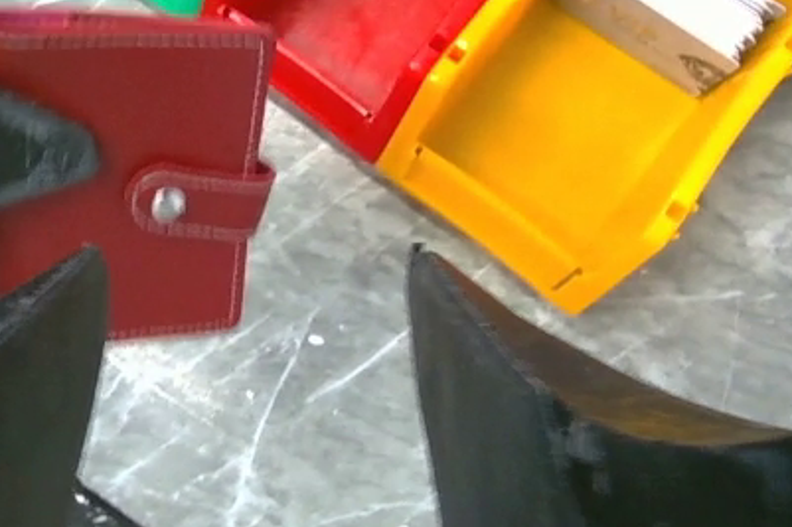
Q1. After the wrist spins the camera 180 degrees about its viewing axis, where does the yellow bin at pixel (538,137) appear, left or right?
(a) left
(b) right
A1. (a)

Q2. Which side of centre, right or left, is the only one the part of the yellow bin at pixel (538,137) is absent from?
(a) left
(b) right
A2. (a)

